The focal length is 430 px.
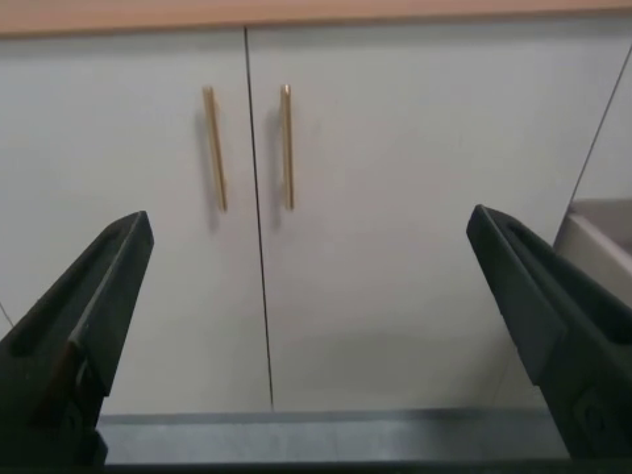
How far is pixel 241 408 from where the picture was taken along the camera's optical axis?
2.431 ft

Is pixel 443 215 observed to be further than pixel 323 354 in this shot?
No

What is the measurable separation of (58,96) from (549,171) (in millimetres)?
547

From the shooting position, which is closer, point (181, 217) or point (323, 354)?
point (181, 217)

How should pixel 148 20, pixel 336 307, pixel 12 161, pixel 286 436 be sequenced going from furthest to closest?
pixel 286 436, pixel 336 307, pixel 12 161, pixel 148 20

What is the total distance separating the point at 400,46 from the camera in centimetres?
42.6

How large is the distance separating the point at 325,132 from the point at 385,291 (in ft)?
0.813

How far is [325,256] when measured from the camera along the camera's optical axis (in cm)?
56.3

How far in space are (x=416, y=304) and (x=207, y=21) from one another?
0.448 meters

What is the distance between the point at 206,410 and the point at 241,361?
0.487 ft

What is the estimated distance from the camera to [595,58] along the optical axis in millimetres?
453

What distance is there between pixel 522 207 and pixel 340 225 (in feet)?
0.730

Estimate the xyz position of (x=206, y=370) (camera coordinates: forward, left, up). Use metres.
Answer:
(0.674, 0.177, -0.214)

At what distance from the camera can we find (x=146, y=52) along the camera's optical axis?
40.5 centimetres

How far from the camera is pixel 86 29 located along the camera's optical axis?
383 millimetres

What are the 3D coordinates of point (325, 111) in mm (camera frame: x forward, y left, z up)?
(456, -9, 131)

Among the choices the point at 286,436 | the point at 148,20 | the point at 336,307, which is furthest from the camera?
the point at 286,436

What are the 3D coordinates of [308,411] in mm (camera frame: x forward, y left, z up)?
(765, 14, -312)

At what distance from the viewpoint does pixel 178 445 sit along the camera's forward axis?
2.600 ft

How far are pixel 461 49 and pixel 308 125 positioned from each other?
0.543 feet

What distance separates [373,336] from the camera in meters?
0.654

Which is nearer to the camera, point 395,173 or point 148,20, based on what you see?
point 148,20

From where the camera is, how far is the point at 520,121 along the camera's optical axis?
0.483 meters
